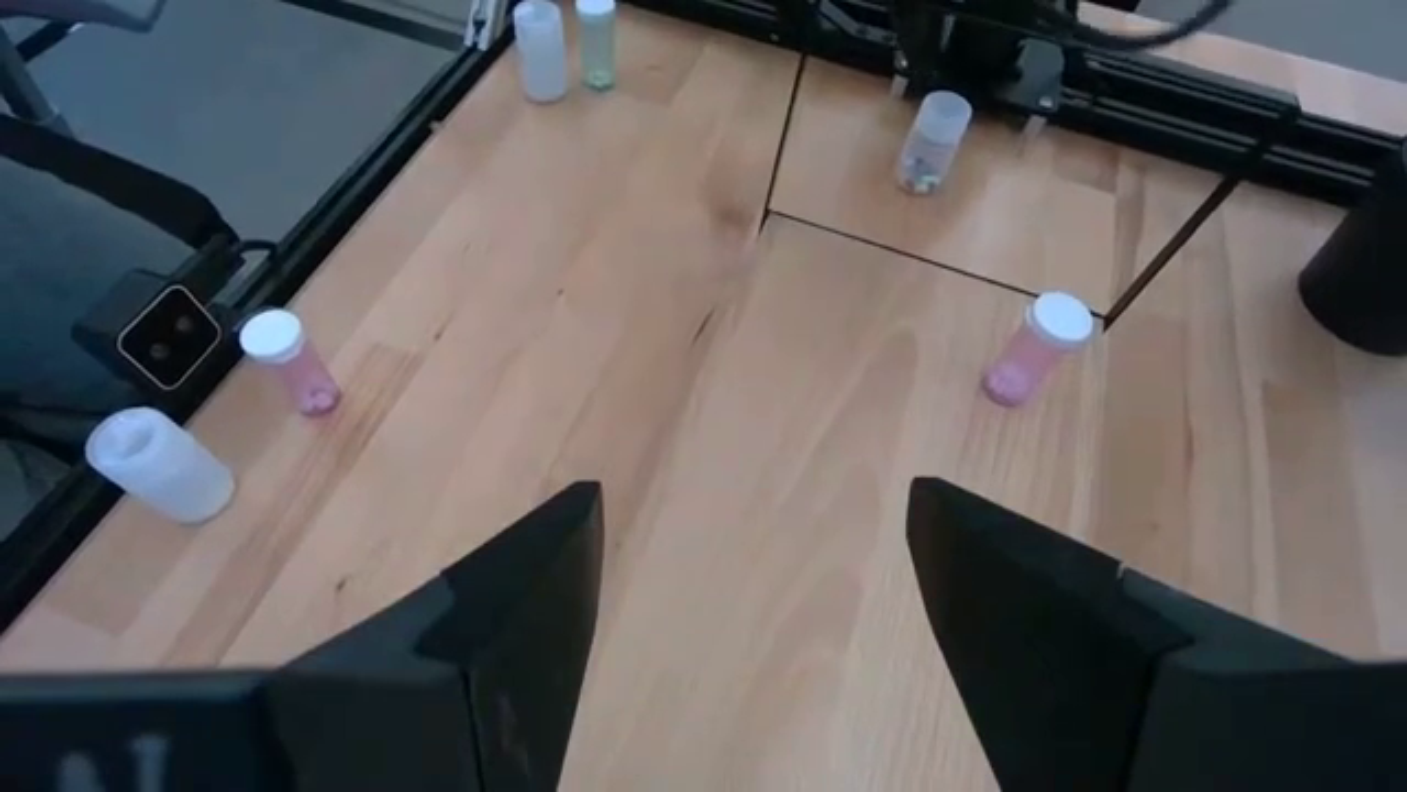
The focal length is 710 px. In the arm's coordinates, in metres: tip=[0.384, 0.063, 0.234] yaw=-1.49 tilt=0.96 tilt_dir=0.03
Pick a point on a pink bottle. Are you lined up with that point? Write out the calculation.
Pink bottle: at (1058, 328)
Where the gripper would land if lowered vertically: (698, 725)
Gap right in the picture ≈ 0.154 m
Gap up in the picture ≈ 0.151 m
Picture right, in the arm's axes = (cos(yaw), sin(yaw)) = (cos(-1.49), sin(-1.49)) = (0.081, -0.997)
Picture up, in the arm's axes = (-sin(yaw), cos(yaw)) = (0.997, 0.081)
Move = gap right · picture right + gap up · picture up = 0.154 · (0.081, -0.997) + 0.151 · (0.997, 0.081) = (0.163, -0.141) m
New position = tip + move = (0.384, 0.063) + (0.163, -0.141) = (0.547, -0.078) m
Distance to move = √(0.163² + (-0.141)²) = 0.216 m
Lined up (within 0.02 m)? 0.216 ≥ 0.02, so no
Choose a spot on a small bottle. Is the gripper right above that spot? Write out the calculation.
Small bottle: at (946, 111)
Where the gripper would land if lowered vertically: (698, 725)
Gap right in the picture ≈ 0.157 m
Gap up in the picture ≈ 0.360 m
Picture right, in the arm's axes = (cos(yaw), sin(yaw)) = (cos(-1.49), sin(-1.49)) = (0.081, -0.997)
Picture up, in the arm's axes = (-sin(yaw), cos(yaw)) = (0.997, 0.081)
Move = gap right · picture right + gap up · picture up = 0.157 · (0.081, -0.997) + 0.360 · (0.997, 0.081) = (0.372, -0.127) m
New position = tip + move = (0.384, 0.063) + (0.372, -0.127) = (0.756, -0.064) m
Distance to move = √(0.372² + (-0.127)²) = 0.393 m
Lined up (within 0.02 m)? 0.393 ≥ 0.02, so no
